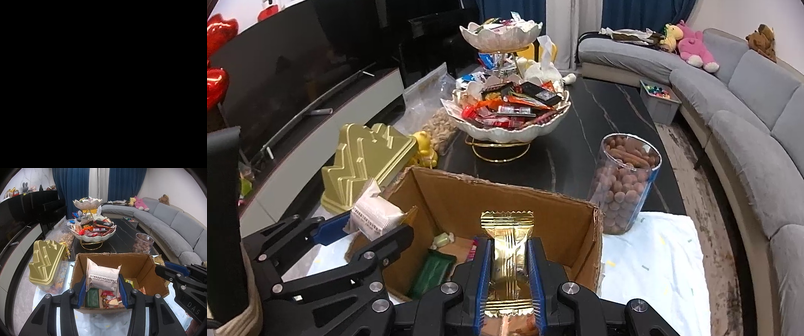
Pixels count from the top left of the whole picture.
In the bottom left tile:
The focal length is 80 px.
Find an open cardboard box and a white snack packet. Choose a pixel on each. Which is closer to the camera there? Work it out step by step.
Open cardboard box: at (115, 261), depth ≈ 24.3 cm
White snack packet: at (103, 278), depth ≈ 9.9 cm
Depths: 9.9 < 24.3
Answer: white snack packet
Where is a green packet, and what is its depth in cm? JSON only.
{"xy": [92, 298], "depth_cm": 24.6}
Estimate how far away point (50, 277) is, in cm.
21.3
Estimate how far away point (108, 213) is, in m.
1.645
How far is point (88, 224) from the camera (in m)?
0.508
